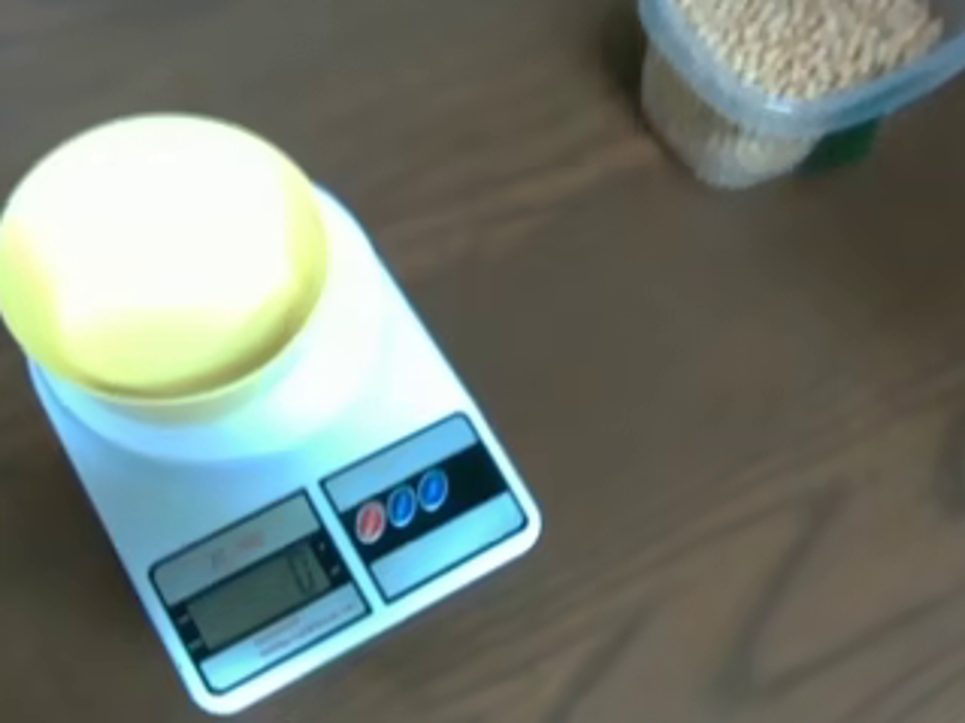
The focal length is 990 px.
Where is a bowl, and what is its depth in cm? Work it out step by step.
Location: (158, 258)
Opposite edges: (17, 188), (301, 330)
Apparent size = sqrt((301 - 17)^2 + (330 - 188)^2) = 318 px
Physical size: about 11.3 cm
Depth = focal length * physical size / apparent size = 990 * 11.3 / 318 = 35.2 cm
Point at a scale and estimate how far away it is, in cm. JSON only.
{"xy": [346, 536], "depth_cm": 38.0}
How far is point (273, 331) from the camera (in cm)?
37.8
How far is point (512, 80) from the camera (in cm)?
49.8
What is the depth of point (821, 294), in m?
0.465
